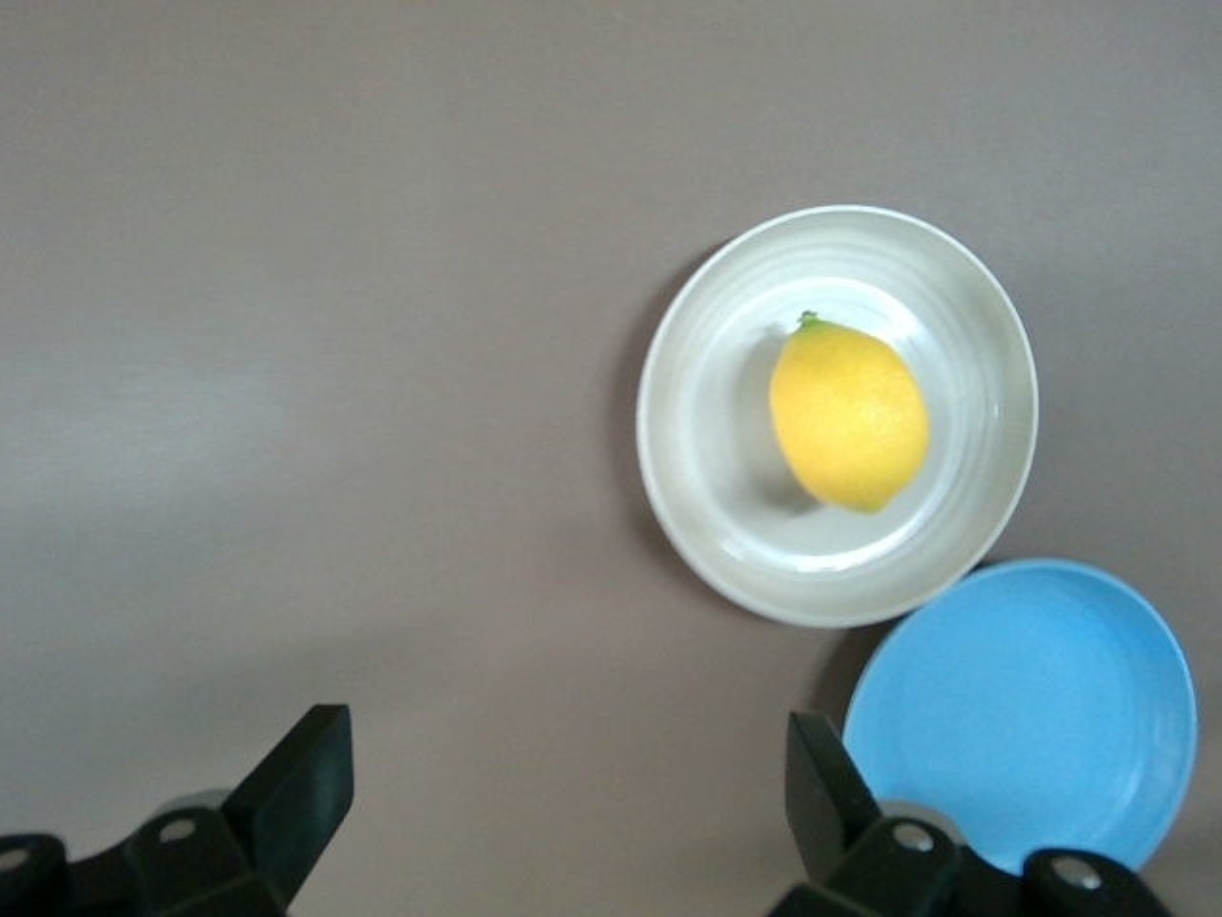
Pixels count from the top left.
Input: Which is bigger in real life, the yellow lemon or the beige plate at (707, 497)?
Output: The beige plate.
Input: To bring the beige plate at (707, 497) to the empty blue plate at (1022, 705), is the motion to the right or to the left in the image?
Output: Right.
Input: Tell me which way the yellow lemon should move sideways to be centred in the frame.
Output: Left.
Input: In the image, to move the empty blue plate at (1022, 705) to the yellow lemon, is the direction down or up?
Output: Up.
